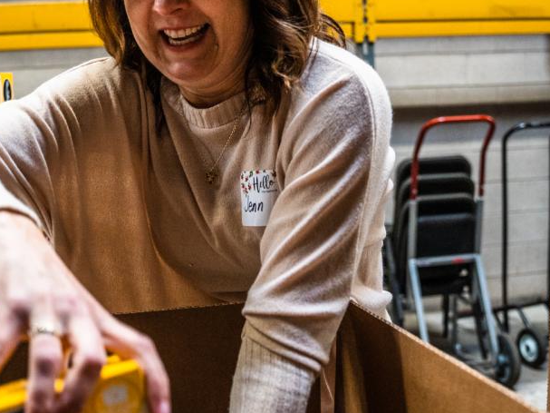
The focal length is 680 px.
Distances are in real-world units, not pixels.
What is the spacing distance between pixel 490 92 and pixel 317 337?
12.0ft

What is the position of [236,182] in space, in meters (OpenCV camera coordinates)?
(-0.06, -0.04, 1.00)

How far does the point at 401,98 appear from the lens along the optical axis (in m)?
4.04

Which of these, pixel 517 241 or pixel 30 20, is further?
pixel 517 241

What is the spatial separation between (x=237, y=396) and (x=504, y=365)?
2.77 metres

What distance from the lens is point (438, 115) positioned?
4107mm

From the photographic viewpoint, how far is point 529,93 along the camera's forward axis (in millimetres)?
4226

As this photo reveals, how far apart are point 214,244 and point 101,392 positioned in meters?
0.55

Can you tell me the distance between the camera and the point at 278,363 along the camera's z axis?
2.51 feet

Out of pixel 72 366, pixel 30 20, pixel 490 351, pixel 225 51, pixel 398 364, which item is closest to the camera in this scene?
pixel 72 366

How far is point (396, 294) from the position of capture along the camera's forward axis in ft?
10.7

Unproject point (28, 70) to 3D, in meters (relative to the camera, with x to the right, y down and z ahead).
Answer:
(-1.37, -0.75, 3.63)

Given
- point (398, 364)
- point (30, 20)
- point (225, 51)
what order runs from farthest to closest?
point (30, 20) → point (225, 51) → point (398, 364)

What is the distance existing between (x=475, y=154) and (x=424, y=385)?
11.9 feet

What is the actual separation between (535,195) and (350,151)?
3750 mm

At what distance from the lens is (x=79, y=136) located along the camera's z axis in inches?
39.3

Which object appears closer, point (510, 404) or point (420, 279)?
point (510, 404)

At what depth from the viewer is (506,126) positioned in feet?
13.9

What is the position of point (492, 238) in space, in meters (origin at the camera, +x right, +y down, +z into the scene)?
(1.30, 0.18, 4.30)

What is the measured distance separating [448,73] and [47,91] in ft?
11.3

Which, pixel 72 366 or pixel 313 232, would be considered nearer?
pixel 72 366

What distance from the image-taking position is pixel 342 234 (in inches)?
33.1

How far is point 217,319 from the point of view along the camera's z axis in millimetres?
863
